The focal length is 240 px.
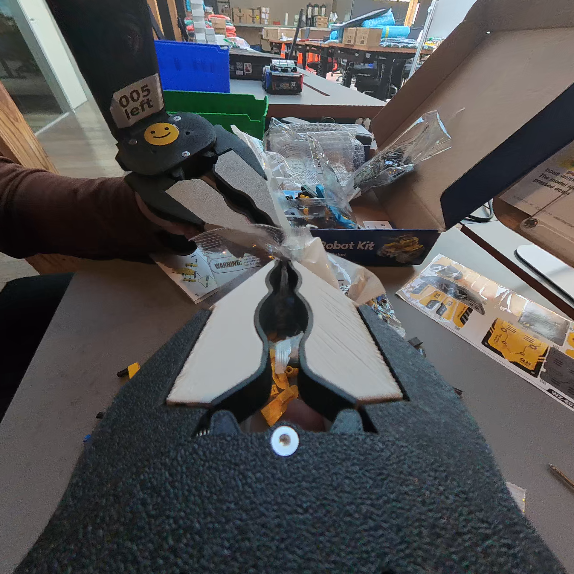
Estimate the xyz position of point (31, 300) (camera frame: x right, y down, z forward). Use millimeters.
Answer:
(-404, 22, 381)

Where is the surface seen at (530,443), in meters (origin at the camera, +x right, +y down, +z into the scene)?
(0.198, 0.128, 0.197)

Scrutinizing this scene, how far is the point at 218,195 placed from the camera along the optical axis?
17.0cm

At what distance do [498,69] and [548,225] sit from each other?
0.244m

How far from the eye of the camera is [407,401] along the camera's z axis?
0.210 ft

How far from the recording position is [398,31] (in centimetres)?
252.7

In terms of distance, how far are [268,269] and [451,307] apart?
10.70 inches

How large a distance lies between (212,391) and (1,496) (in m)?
0.225

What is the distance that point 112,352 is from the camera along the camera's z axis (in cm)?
23.4

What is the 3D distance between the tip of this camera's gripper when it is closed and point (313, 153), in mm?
190

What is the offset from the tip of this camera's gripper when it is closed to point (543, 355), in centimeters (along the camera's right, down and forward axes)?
(26.9, 8.6, 9.9)

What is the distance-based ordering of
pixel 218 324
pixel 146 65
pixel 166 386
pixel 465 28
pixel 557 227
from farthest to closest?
pixel 465 28 → pixel 557 227 → pixel 146 65 → pixel 218 324 → pixel 166 386

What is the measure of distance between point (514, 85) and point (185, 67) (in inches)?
29.96

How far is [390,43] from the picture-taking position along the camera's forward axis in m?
2.459

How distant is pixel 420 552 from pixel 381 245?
1.000 feet

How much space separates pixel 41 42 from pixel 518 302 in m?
5.359

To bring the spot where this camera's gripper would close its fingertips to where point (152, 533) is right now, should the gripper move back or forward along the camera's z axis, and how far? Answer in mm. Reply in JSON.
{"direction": "back", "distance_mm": 113}

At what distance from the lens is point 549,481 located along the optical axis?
0.180 m

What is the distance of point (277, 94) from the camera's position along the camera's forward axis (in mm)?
800

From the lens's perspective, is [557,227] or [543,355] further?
[557,227]

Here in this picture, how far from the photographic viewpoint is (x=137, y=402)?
0.205ft

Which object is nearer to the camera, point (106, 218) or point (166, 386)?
point (166, 386)

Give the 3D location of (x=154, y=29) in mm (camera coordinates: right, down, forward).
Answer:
(-1602, -3116, 2910)

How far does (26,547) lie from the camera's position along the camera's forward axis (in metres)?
0.146

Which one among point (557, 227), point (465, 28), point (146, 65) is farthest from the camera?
point (465, 28)

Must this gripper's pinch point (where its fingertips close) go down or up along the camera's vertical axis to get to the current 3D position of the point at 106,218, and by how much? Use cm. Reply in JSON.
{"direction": "up", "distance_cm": 6.9}

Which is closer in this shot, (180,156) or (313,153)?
(180,156)
